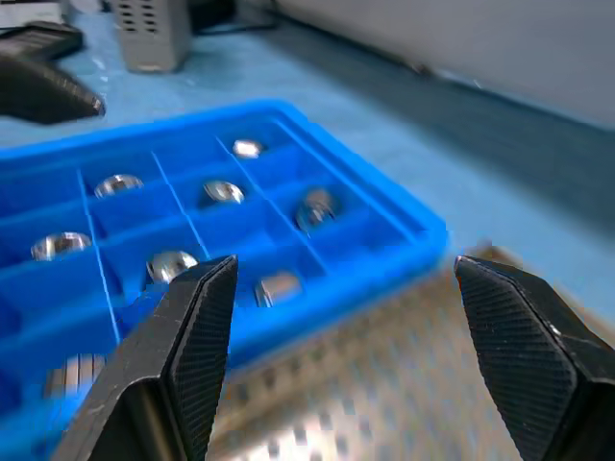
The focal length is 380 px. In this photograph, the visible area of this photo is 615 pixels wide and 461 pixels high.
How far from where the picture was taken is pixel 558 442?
0.064 m

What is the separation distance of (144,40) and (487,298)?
60.7 centimetres

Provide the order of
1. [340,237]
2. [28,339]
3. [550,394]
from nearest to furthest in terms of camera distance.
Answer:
[550,394] < [28,339] < [340,237]

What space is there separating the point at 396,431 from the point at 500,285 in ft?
0.445

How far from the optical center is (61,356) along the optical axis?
183 mm

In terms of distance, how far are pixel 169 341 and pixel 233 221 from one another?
0.193 metres

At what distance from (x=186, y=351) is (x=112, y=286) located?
170mm

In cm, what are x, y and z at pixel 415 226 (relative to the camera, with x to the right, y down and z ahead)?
(6.8, -0.3, 22.5)

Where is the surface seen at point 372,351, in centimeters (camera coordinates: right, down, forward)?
(4.0, 6.8, 21.5)

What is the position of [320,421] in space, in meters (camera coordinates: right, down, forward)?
(0.009, 0.094, 0.187)

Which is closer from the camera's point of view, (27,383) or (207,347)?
(207,347)

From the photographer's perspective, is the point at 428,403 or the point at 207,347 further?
the point at 428,403

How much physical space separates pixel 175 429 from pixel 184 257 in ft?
0.567

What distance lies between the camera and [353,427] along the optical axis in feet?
0.610

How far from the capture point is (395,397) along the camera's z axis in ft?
0.651

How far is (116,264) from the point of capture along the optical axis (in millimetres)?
226

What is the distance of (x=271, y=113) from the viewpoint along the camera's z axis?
33.7 cm

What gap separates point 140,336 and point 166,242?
0.179m

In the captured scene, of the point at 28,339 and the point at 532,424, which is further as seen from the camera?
the point at 28,339

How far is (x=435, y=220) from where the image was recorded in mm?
222

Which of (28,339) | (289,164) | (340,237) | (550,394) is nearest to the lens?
(550,394)

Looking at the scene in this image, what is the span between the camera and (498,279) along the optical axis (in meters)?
0.084

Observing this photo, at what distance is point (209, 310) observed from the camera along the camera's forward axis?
3.10 inches
